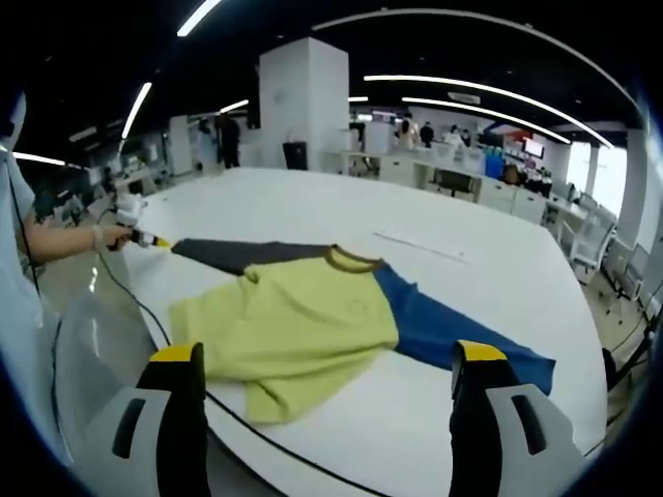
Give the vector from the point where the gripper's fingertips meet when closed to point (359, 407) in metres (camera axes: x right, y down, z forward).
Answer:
(0.028, 0.138, 0.088)

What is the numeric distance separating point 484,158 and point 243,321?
2.529 meters

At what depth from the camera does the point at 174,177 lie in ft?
15.466

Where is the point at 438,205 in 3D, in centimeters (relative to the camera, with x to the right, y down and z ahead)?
(47.1, -18.6, 83.9)

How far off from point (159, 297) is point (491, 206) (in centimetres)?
256.9

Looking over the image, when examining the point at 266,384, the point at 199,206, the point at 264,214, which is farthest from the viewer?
the point at 199,206

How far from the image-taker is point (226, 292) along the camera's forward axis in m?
0.394

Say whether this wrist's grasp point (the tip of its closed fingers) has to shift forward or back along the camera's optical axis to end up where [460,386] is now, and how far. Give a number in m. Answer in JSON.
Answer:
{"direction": "back", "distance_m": 0.061}

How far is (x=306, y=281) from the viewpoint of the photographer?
0.415 meters

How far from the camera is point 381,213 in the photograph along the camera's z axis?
744mm

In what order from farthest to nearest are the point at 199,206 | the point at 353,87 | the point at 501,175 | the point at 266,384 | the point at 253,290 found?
the point at 353,87, the point at 501,175, the point at 199,206, the point at 253,290, the point at 266,384

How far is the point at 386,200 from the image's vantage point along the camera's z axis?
87.1 cm

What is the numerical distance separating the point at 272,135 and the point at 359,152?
1.458m

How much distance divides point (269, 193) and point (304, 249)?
0.564m

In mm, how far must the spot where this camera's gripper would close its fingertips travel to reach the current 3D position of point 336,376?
167

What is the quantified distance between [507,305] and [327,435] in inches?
16.19

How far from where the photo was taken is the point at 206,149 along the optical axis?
4462mm

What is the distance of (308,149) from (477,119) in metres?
5.942

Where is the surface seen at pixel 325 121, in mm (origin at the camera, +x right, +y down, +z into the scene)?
(-31, -1838, 2785)

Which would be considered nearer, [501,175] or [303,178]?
[303,178]

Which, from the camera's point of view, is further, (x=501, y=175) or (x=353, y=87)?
(x=353, y=87)

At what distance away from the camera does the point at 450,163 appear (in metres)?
1.957

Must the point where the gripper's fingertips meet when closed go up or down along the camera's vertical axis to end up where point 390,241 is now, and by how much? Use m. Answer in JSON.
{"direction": "up", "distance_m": 0.075}

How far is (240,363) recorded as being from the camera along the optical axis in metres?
0.241

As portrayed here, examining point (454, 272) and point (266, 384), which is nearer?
point (266, 384)

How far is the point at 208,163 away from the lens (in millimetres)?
4610

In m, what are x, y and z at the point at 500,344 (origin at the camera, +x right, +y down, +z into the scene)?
(0.288, 0.159, 0.256)
